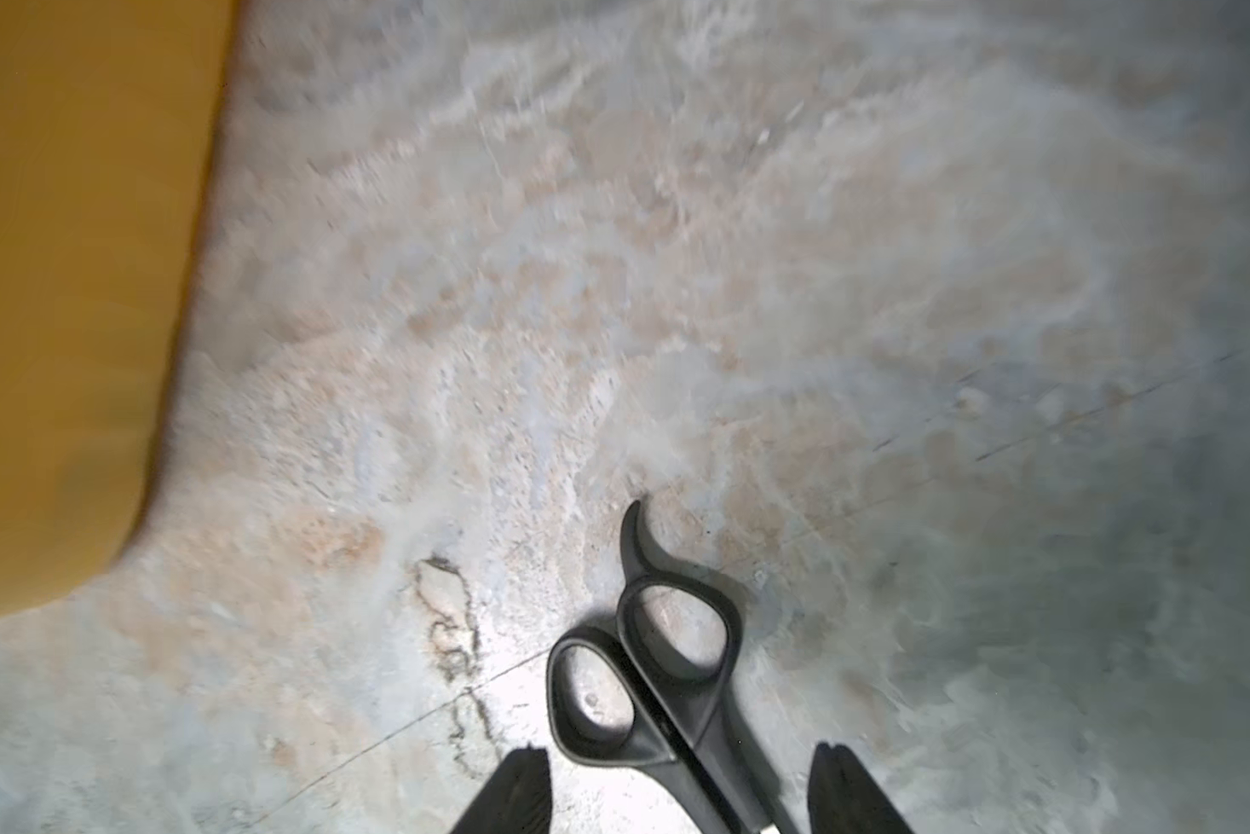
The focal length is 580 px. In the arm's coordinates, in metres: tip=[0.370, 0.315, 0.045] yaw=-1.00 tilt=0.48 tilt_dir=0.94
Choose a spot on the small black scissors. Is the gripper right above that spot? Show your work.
Small black scissors: pixel (651, 682)
Spot straight below the gripper: (702, 675)
Error right in the image ~ -0.013 m
Error up in the image ~ -0.001 m
Image right, in the arm's axes = (cos(yaw), sin(yaw)) = (cos(-1.00), sin(-1.00)) = (0.540, -0.841)
Image up, in the arm's axes = (-sin(yaw), cos(yaw)) = (0.841, 0.540)
Move = error right * image right + error up * image up = -0.013 * (0.540, -0.841) + (-0.001) * (0.841, 0.540) = (-0.008, 0.010) m
Goal = tip + move = (0.370, 0.315) + (-0.008, 0.010) = (0.362, 0.325) m
Distance to move = sqrt((-0.008)**2 + 0.010**2) = 0.013 m
Lined up (within 0.02 m)? 0.013 < 0.02, so yes
